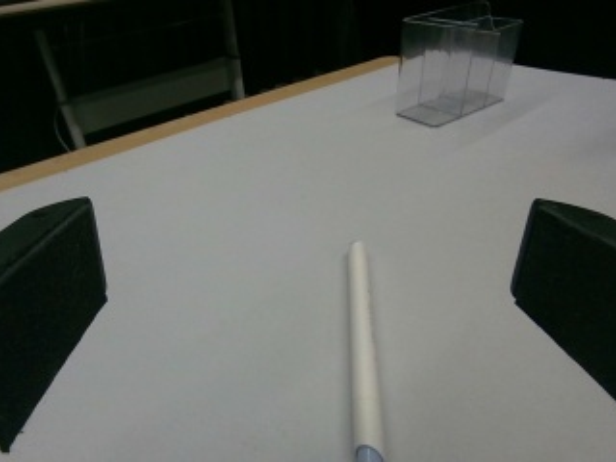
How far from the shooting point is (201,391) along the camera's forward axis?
209 millimetres

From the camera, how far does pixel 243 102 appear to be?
0.62 meters

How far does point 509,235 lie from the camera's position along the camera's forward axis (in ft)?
1.00

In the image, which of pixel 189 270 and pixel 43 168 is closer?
pixel 189 270

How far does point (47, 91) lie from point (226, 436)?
1810 mm

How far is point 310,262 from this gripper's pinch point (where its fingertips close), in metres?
0.18

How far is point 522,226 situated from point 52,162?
1.659 ft

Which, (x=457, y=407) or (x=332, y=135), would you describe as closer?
(x=457, y=407)

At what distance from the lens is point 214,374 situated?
21.8 centimetres

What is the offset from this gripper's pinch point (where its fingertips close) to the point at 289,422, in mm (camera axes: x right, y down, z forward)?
(-10, 88, 83)

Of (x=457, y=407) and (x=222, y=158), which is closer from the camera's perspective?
(x=457, y=407)

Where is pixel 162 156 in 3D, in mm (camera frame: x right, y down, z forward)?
(-157, -80, 440)

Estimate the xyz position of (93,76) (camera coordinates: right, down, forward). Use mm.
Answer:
(-965, -696, 1800)

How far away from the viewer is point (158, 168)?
1.372 feet

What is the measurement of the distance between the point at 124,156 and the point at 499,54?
42.2 cm

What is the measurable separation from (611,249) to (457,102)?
43.3cm

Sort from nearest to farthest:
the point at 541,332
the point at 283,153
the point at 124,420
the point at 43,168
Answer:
the point at 124,420 → the point at 541,332 → the point at 283,153 → the point at 43,168

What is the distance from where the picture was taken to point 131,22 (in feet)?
6.09

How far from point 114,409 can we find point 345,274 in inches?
6.13

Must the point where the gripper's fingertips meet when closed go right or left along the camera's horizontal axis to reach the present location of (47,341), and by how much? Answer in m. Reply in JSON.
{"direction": "left", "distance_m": 0.045}

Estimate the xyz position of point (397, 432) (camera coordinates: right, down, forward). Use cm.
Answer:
(4.0, 9.0, 19.0)

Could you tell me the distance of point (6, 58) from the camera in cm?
146.0

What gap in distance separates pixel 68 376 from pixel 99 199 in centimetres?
20.3

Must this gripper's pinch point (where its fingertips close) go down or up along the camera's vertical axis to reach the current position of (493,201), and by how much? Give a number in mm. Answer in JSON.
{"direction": "up", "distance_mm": 26}

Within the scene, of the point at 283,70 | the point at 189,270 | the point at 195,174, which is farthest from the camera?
the point at 283,70

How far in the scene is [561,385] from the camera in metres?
0.21

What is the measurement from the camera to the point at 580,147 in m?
0.41
